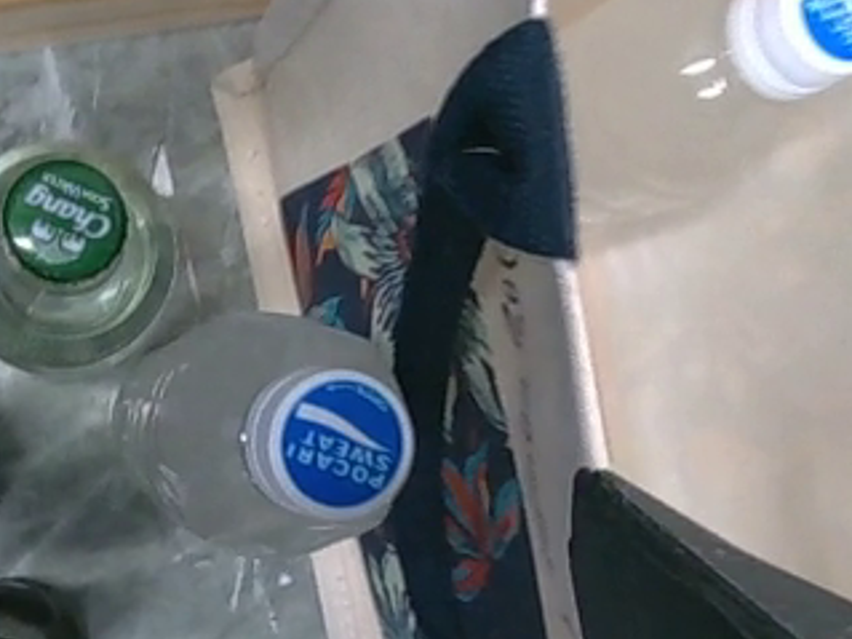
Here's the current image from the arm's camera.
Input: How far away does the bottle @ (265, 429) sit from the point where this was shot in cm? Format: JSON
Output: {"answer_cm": 20.2}
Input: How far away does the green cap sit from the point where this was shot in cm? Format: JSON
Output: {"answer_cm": 22.9}
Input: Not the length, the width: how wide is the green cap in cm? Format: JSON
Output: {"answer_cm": 2.6}
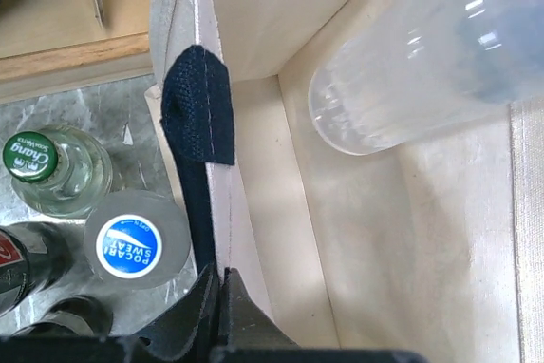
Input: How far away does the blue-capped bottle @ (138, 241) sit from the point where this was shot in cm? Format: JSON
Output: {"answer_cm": 16.8}
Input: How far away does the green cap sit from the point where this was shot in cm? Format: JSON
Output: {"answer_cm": 19.4}
